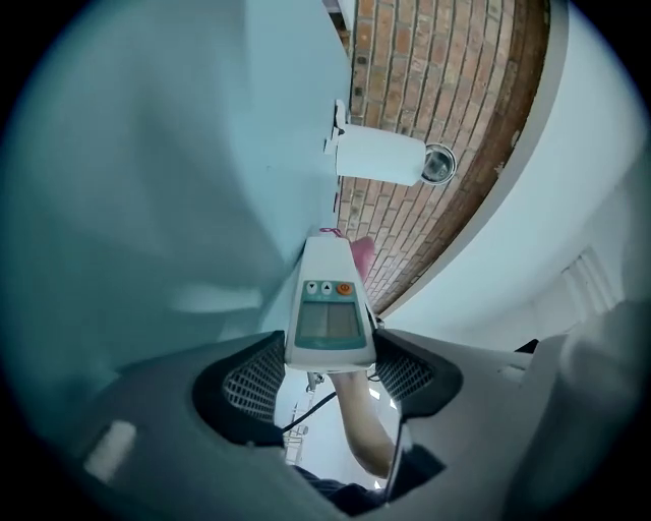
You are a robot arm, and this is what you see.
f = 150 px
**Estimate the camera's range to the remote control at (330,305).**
0.102 metres

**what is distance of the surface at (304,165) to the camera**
0.148 metres

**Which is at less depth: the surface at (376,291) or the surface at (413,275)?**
the surface at (413,275)

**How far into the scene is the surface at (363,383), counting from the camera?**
0.174 metres

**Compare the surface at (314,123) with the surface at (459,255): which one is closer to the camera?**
the surface at (314,123)

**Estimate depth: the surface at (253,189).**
0.078 metres

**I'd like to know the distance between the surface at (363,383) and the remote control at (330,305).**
0.169 metres

